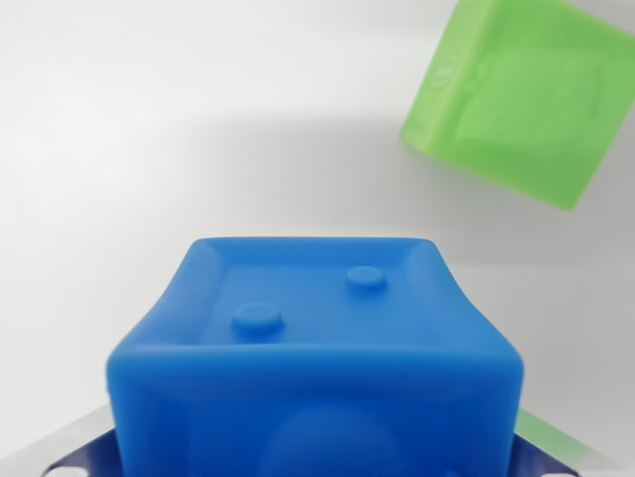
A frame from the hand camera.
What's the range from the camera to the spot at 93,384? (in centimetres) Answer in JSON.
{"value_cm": 24}
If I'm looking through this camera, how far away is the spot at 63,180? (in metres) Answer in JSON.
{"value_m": 0.21}
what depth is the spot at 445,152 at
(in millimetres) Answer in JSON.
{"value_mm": 158}
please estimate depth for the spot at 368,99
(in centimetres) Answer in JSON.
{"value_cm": 20}
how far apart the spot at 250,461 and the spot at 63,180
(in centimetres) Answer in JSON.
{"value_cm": 18}
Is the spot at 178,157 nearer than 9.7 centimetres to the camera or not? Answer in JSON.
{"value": false}
